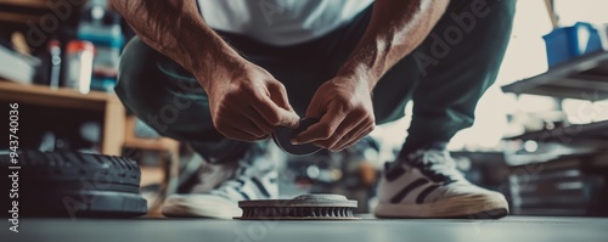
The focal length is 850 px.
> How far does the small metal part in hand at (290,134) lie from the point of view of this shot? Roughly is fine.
roughly 131 cm
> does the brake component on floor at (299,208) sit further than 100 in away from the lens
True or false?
false
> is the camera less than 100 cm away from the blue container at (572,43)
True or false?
false
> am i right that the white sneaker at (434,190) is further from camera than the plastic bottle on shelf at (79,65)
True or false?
false
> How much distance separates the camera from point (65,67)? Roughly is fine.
roughly 305 cm
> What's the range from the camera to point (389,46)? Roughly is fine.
roughly 151 cm
